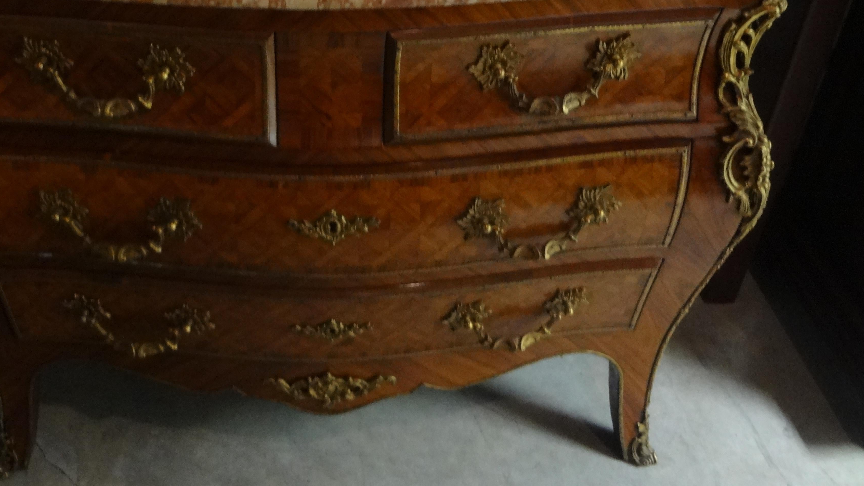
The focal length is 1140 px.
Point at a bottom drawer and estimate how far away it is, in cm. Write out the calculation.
Location: (322, 310)
Edge pixels: (12, 315), (642, 306)
Apparent size = √((642 − 12)² + (315 − 306)²) = 630 px
True size ≈ 89.4 cm
Depth = focal length × true size / apparent size = 1140 × 89.4 / 630 = 161.8 cm
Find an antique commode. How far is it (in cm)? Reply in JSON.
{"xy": [323, 107], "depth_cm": 142.4}
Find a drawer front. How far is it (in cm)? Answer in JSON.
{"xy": [329, 215], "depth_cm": 149.1}
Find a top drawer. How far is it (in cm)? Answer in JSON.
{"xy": [111, 77], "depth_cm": 142.2}
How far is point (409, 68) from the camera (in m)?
1.401
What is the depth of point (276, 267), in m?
1.551
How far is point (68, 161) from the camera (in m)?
1.482
